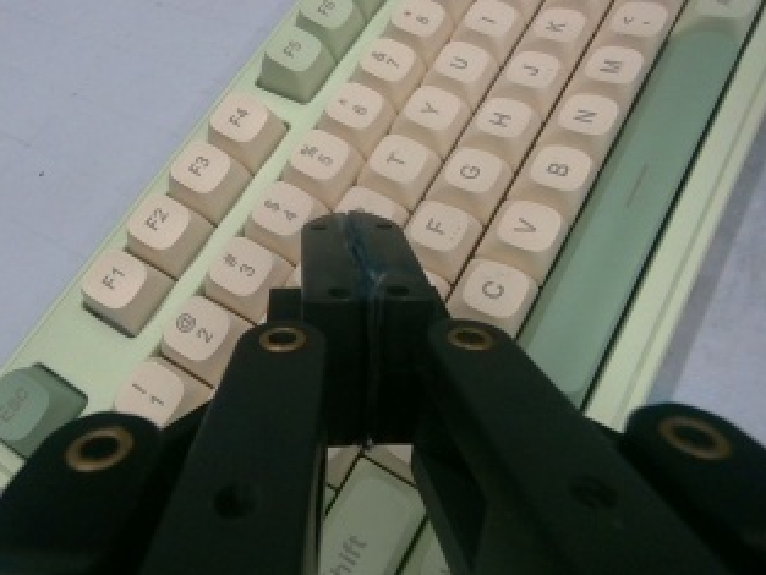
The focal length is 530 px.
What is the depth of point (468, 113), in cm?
15.0
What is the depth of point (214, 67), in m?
0.220
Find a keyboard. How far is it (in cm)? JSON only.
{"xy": [537, 128], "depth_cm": 14.5}
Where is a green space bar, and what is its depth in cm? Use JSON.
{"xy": [591, 287], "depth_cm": 12.1}
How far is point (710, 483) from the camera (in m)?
0.055
